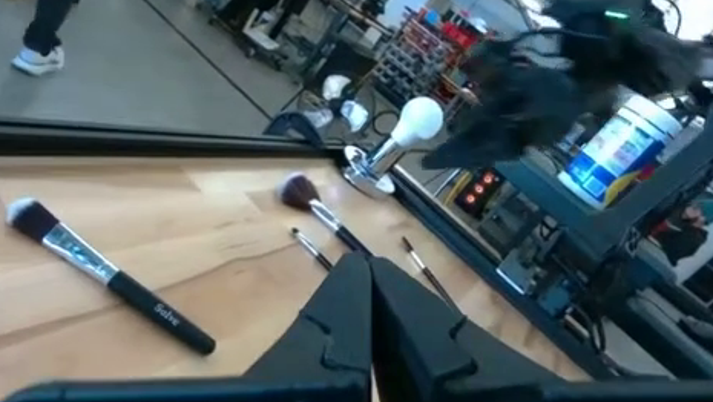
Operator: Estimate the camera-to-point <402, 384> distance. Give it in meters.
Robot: Point <402, 384> sits about 0.077 meters away.
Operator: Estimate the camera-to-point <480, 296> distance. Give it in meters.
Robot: Point <480, 296> sits about 0.581 meters away.
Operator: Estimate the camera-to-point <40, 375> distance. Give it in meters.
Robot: Point <40, 375> sits about 0.193 meters away.
